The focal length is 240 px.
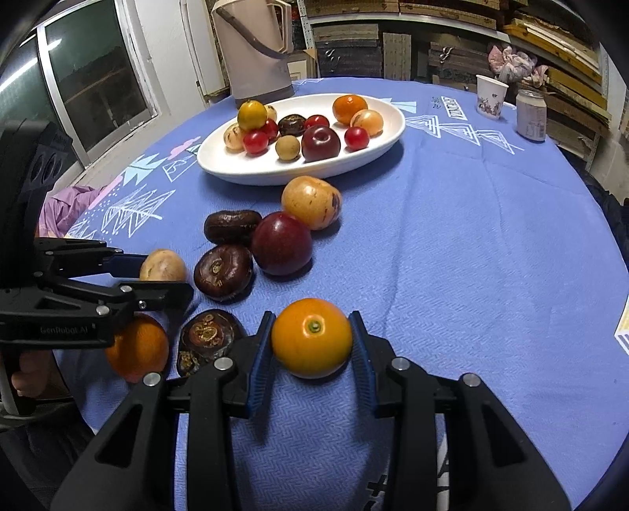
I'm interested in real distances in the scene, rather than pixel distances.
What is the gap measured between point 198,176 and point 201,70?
5.036 ft

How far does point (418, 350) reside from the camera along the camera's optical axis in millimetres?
114

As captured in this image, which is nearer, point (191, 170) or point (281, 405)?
point (281, 405)

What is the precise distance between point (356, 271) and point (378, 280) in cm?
1.6

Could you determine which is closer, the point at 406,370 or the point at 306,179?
the point at 406,370

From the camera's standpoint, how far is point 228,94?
1.389m

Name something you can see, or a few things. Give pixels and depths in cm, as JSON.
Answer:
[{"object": "orange-yellow fruit", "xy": [311, 343], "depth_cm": 9.5}, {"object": "blue tablecloth", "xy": [471, 256], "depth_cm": 14.5}]

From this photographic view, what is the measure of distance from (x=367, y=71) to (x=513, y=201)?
4.555ft

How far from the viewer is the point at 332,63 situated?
1.104 metres

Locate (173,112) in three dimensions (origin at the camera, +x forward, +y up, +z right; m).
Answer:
(1.127, 0.919, -0.856)

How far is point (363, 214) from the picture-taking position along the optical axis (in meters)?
0.188

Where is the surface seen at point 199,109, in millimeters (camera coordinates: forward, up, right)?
(1277, 1004, -747)

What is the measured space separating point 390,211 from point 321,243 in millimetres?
63

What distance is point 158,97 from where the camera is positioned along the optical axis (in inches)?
39.86

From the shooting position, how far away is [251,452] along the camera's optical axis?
0.090 meters

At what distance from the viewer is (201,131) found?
1.455 ft

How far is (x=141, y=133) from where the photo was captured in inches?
39.47

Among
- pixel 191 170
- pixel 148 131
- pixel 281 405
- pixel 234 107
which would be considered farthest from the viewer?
pixel 148 131
